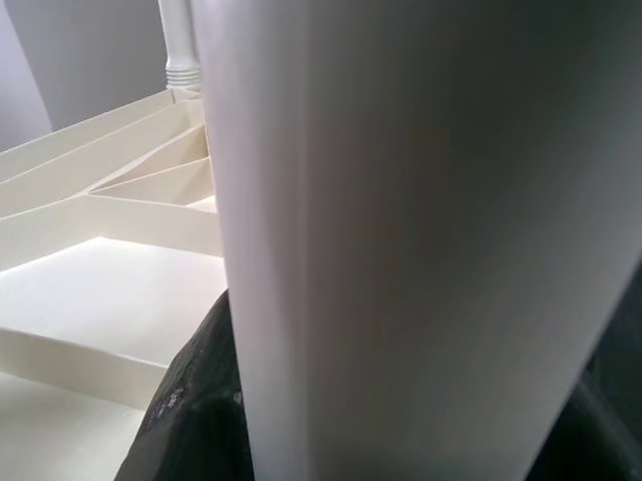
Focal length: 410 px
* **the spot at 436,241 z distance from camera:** 45 millimeters
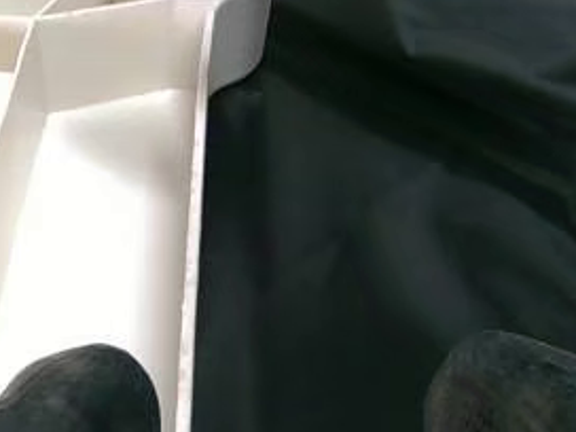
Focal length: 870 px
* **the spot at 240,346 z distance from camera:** 200 millimeters
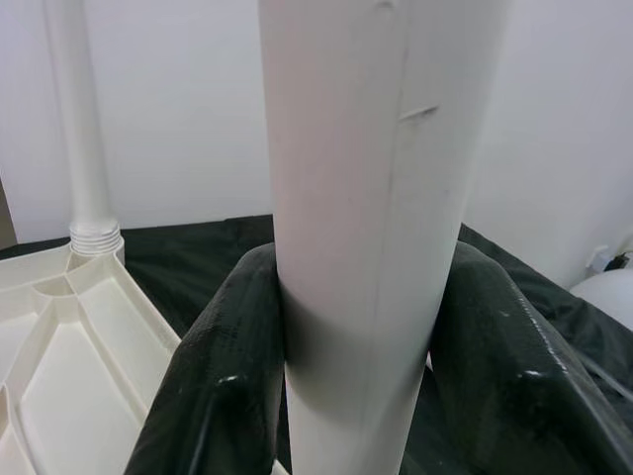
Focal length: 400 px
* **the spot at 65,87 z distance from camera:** 374 millimeters
